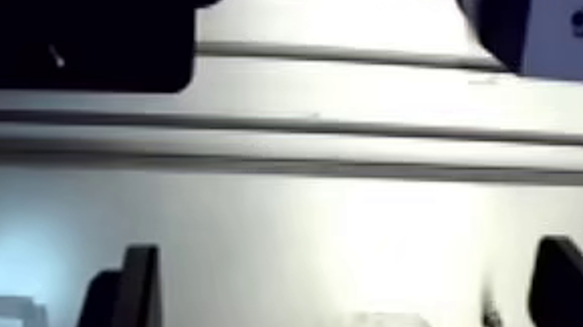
The thin short pin at [59, 61] — depth in cm? Format: JSON
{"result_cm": 46.7}
Guess how far the black tray at [128, 27] is from the lens. Answer in cm. Format: JSON
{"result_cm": 46.5}
what depth is pixel [13, 172] at
Answer in cm. Format: JSON
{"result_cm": 49.0}
Depth to pixel [224, 301], please. Answer in cm. Format: JSON
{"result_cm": 54.6}
does pixel [319, 126] sit further than 100 cm away from the lens
Format: JSON
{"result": false}
What's the distance to pixel [115, 132] from the camera position in cm? Format: JSON
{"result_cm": 50.2}
how far is the black tray at [128, 27] from the thin short pin at [59, 61] in real life
Answer in cm. Format: JSON
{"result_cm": 4.9}
